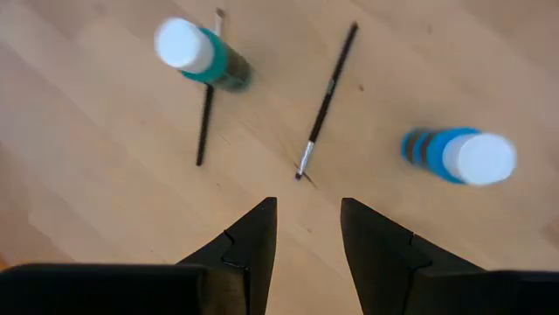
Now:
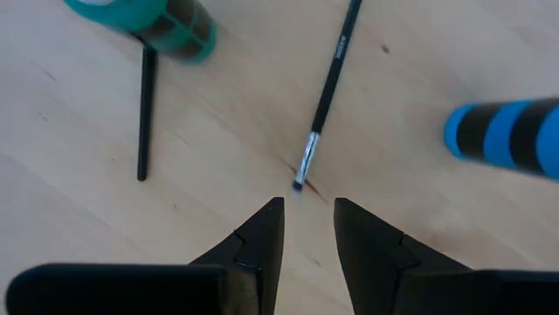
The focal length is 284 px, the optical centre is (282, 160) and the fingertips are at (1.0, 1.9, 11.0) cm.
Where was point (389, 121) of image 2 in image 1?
[363, 136]
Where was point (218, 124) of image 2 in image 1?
[250, 133]
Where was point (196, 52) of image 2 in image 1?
[239, 87]
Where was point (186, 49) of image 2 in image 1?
[233, 86]
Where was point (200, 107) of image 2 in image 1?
[239, 121]
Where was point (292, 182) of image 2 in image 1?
[294, 173]
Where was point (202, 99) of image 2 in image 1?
[240, 116]
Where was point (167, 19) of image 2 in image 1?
[224, 75]
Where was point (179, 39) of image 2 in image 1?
[230, 83]
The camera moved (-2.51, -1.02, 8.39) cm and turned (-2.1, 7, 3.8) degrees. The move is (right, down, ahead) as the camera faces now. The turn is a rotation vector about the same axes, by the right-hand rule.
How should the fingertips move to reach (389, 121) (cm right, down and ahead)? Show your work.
Same point in image 1: (363, 136)
Lens distortion: small
Without the rotation = (363, 136) rotated by (2.1, -7, -3.8) degrees = (325, 122)
Disparity in x = 325 − 389 = -64 px
Pixels from centre = 325 − 282 = 43 px
Depth = (focal length × move right − pixels from centre × move ahead) ÷ disparity = (284 × (-2.51) − 43 × 8.39) ÷ (-64) = (-712.84 − 360.77) ÷ (-64) = -1073.61 ÷ (-64) = 16.8 cm
Right of the camera = (x − centre x) × depth ÷ focal length = (389 − 282) × 16.8 ÷ 284 = 6.3 cm
Down from the camera = (y − centre y) × depth ÷ focal length = (121 − 160) × 16.8 ÷ 284 = -2.3 cm
Offset = (right, down, depth) − fingertips = (6.3, -2.3, 16.8) − (1.0, 1.9, 11.0) = (5.3, -4.2, 5.8) cm
Is that point where the fingertips would close? no
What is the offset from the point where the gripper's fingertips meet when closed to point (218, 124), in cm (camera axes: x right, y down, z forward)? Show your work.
Same point in image 1: (250, 133)
Lens distortion: small
Without the rotation = (250, 133) rotated by (2.1, -7, -3.8) degrees = (212, 125)
Disparity in x = 212 − 218 = -6 px, too small to triangulate
Depth by eye ≈ 16.7 cm
Right of the camera = (x − centre x) × depth ÷ focal length = (218 − 282) × 16.7 ÷ 284 = -3.8 cm
Down from the camera = (y − centre y) × depth ÷ focal length = (124 − 160) × 16.7 ÷ 284 = -2.1 cm
Offset = (right, down, depth) − fingertips = (-3.8, -2.1, 16.7) − (1.0, 1.9, 11.0) = (-4.8, -4.0, 5.7) cm
Is that point where the fingertips would close? no
